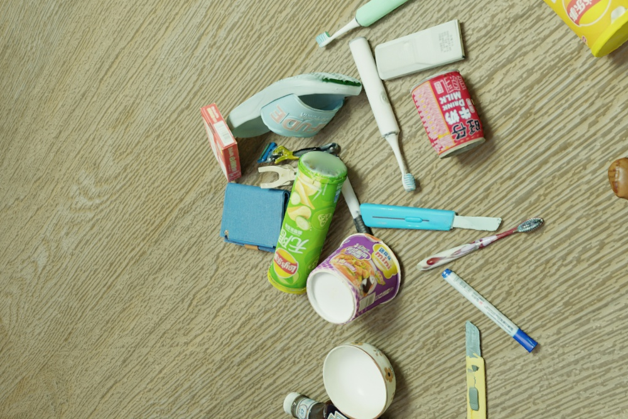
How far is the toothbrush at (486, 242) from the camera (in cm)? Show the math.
Edge pixels: (416, 268), (543, 219)
Real size across the line of sight ~ 17.3 cm
Size in pixels = sqrt((543 - 416)**2 + (268 - 219)**2) = 136 px
Focal length ~ 580 px
Depth = focal length * real size / size in pixels = 580 * 17.3 / 136 = 73.8 cm
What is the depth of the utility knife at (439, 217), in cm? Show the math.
Edge pixels: (361, 214), (500, 224)
Real size across the line of sight ~ 18.7 cm
Size in pixels = sqrt((500 - 361)**2 + (224 - 214)**2) = 139 px
Depth = focal length * real size / size in pixels = 580 * 18.7 / 139 = 78.0 cm
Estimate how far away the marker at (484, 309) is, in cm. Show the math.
Edge pixels: (443, 271), (533, 348)
Real size across the line of sight ~ 15.3 cm
Size in pixels = sqrt((533 - 443)**2 + (348 - 271)**2) = 118 px
Depth = focal length * real size / size in pixels = 580 * 15.3 / 118 = 75.2 cm
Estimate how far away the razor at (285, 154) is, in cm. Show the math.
Edge pixels: (261, 153), (339, 152)
Real size across the line of sight ~ 11.9 cm
Size in pixels = sqrt((339 - 261)**2 + (153 - 152)**2) = 78 px
Depth = focal length * real size / size in pixels = 580 * 11.9 / 78 = 88.5 cm
